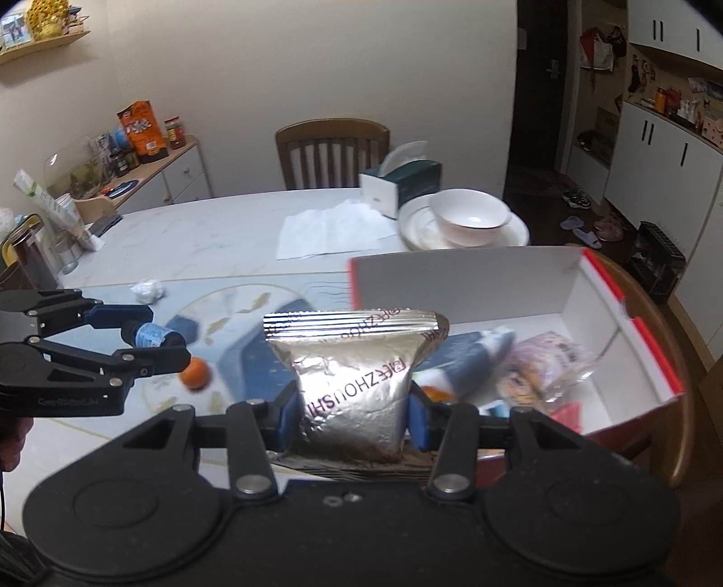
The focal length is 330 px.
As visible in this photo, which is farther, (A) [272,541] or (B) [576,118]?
(B) [576,118]

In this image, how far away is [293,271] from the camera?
0.51 m

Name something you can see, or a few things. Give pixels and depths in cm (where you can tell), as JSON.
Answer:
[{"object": "cluttered sideboard", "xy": [136, 181], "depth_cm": 89.6}, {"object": "silver foil snack packet", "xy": [357, 361], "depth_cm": 13.2}, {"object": "bottle", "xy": [152, 337], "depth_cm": 19.6}, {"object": "orange", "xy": [195, 374]}, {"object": "box", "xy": [452, 280], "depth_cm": 35.5}]

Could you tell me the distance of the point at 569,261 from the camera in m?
0.34

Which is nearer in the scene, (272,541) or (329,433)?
(272,541)

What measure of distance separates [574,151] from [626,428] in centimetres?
308.3

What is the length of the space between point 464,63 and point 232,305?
1.19 metres

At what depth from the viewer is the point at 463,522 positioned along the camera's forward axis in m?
0.05

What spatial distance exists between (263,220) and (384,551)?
2.143 feet

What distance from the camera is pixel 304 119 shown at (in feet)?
3.83

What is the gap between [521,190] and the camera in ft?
7.64

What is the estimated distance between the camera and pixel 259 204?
0.69m

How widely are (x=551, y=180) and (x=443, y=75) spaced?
2.10 meters

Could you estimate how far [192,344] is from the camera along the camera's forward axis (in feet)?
1.35

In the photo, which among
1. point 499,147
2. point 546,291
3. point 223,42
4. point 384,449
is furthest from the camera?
point 499,147

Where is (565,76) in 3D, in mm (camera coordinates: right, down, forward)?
(1857, -2038, 1967)

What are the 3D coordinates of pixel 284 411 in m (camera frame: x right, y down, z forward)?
(-0.023, 0.034, 0.106)

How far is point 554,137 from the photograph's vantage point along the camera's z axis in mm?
2396
